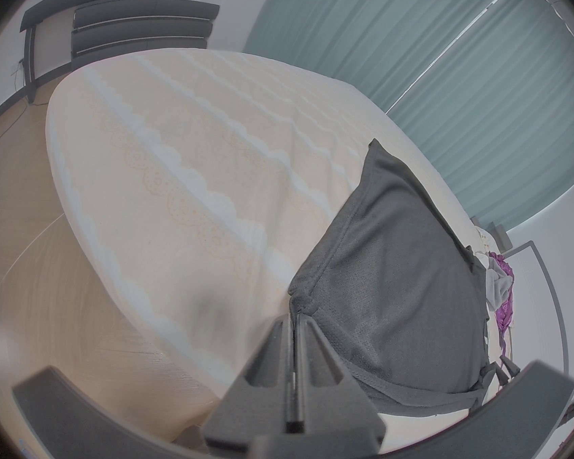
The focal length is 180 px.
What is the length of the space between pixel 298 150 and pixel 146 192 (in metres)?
0.152

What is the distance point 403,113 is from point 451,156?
559 mm

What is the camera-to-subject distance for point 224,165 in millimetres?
129

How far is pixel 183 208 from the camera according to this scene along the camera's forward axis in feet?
0.333

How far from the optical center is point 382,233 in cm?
16.5

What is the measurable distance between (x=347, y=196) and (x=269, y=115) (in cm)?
14.2

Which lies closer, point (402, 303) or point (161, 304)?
point (161, 304)

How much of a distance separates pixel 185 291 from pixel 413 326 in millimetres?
186

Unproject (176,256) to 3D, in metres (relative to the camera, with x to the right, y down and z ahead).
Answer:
(-0.062, 0.015, 0.090)

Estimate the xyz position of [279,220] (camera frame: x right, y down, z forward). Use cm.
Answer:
(-0.6, -0.7, 13.0)

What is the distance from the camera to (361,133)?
0.357 m

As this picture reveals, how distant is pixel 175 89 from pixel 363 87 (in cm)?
163.0

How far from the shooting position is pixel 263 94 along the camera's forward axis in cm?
22.9

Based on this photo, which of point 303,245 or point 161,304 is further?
point 303,245

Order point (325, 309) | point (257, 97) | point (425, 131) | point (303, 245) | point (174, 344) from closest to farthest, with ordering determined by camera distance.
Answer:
point (174, 344) → point (325, 309) → point (303, 245) → point (257, 97) → point (425, 131)

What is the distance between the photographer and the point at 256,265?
107mm

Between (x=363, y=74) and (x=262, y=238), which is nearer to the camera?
(x=262, y=238)

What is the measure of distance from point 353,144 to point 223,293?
0.304 m

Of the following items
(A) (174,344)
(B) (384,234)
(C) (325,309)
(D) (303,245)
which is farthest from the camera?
(B) (384,234)

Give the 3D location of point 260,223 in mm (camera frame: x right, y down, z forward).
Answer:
(-18, -4, 121)

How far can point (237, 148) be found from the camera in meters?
0.144

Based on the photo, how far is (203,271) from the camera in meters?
0.093

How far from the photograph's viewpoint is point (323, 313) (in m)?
0.101
